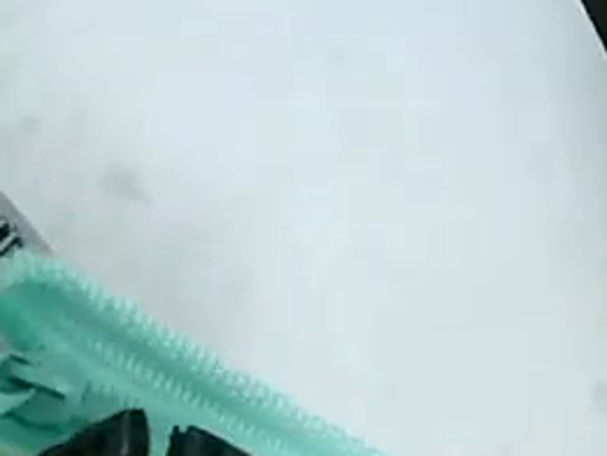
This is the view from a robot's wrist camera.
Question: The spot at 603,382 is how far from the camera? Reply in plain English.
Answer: The distance between the lens and the spot at 603,382 is 46.9 centimetres.

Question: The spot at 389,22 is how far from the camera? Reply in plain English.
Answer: The distance between the lens and the spot at 389,22 is 50.0 centimetres.

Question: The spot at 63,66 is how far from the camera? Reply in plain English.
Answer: The distance between the lens and the spot at 63,66 is 39.9 centimetres.

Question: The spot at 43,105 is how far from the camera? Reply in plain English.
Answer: The distance between the lens and the spot at 43,105 is 38.7 centimetres.

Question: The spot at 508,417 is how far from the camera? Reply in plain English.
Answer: The distance between the lens and the spot at 508,417 is 43.5 centimetres.

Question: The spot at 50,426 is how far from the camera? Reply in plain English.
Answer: The distance between the lens and the spot at 50,426 is 15.9 centimetres.

